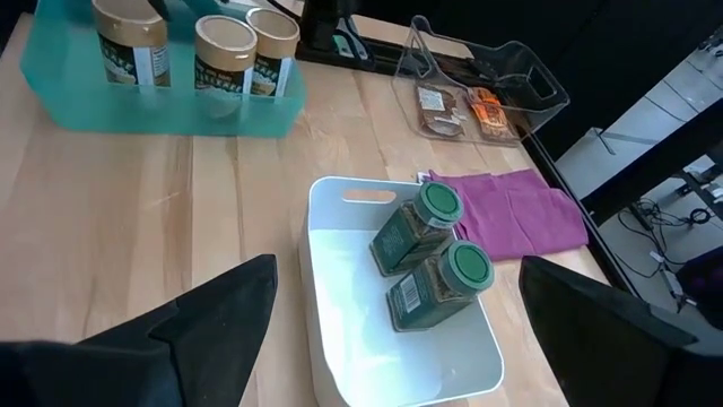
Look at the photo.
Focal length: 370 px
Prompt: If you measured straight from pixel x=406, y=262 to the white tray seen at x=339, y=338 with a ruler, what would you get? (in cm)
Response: 9.6 centimetres

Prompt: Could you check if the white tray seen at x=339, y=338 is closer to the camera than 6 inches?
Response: nope

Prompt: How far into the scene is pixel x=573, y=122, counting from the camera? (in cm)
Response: 179.0 centimetres

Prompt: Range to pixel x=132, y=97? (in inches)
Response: 13.8 inches

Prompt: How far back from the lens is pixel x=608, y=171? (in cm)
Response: 252.8 centimetres

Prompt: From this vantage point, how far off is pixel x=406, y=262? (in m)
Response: 0.364 metres

